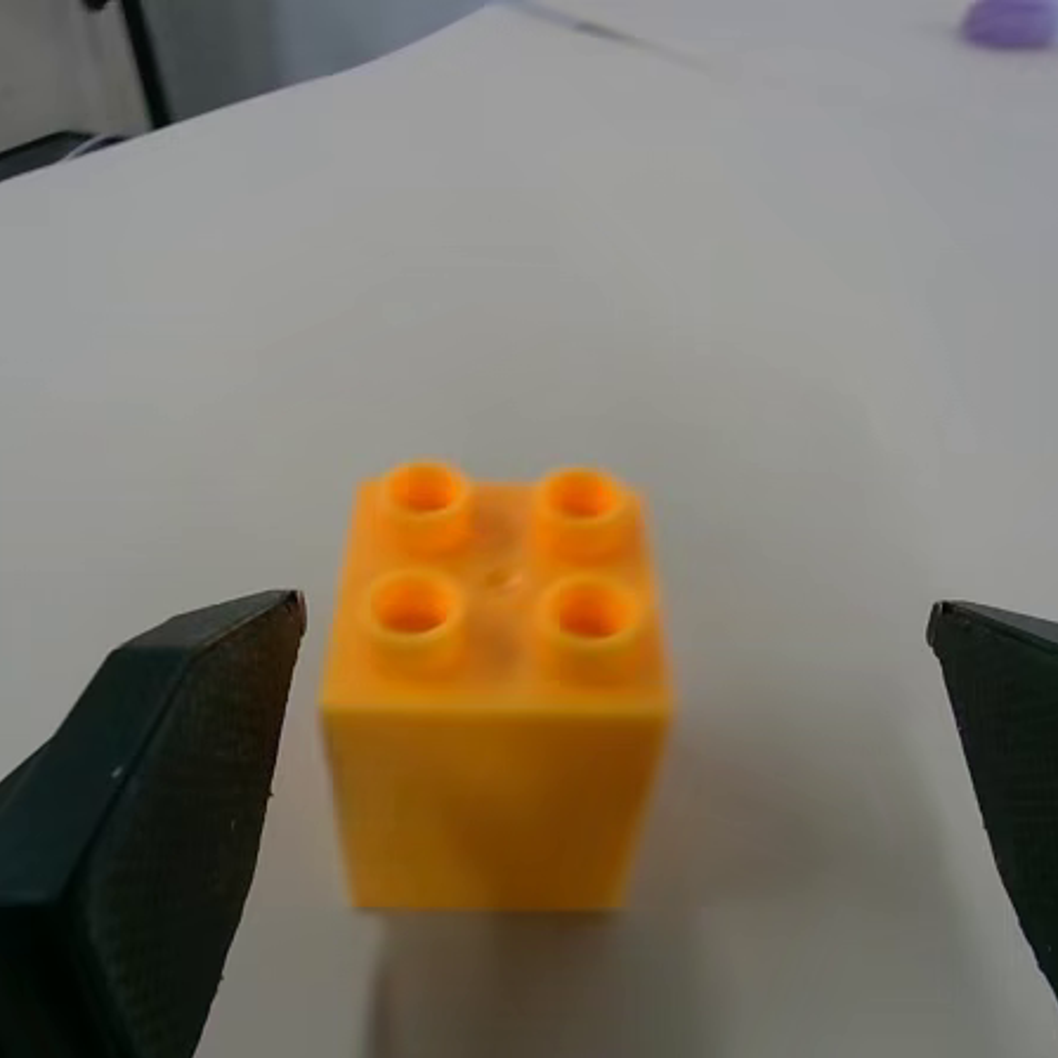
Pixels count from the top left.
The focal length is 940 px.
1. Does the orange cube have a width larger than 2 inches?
No
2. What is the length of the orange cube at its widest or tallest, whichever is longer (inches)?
About 1.9 inches
